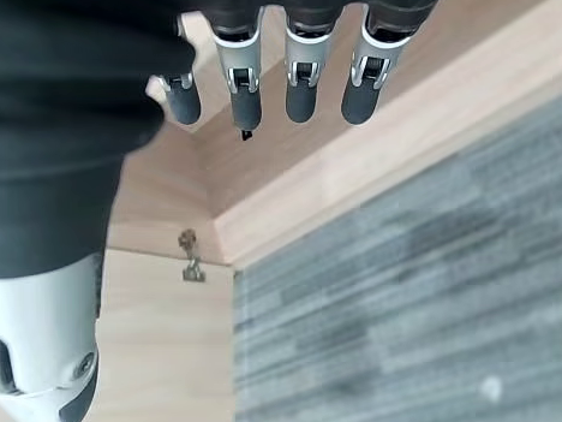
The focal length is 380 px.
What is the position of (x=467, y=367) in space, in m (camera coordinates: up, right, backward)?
(-0.223, 0.262, -0.589)

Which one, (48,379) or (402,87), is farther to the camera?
(402,87)

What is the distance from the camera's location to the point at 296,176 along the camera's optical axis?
72.9 cm

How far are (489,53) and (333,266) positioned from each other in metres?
0.409

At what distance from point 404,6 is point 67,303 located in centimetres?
8.7

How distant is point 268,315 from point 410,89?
1.583 ft

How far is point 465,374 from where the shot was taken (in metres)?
0.589

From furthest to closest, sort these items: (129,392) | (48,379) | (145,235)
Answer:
(145,235) → (129,392) → (48,379)

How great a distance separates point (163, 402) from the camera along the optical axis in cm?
58.2

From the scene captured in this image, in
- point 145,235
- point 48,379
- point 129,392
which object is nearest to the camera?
point 48,379

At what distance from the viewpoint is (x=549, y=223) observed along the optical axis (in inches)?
22.86

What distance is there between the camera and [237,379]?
29.46 inches

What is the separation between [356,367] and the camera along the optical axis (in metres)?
0.663

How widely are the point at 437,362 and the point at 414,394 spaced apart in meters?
0.061

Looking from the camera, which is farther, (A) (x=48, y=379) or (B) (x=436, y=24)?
(B) (x=436, y=24)

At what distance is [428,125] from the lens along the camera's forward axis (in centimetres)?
63.1

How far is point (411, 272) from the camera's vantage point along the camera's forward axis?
0.654m

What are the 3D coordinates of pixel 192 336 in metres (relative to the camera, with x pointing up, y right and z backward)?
(-0.223, -0.157, -0.663)

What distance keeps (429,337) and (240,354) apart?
1.165 feet

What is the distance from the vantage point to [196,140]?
848 millimetres

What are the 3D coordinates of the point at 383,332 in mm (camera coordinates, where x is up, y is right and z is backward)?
(-198, 164, -654)

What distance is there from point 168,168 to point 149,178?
6.1cm

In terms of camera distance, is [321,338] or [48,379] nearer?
[48,379]
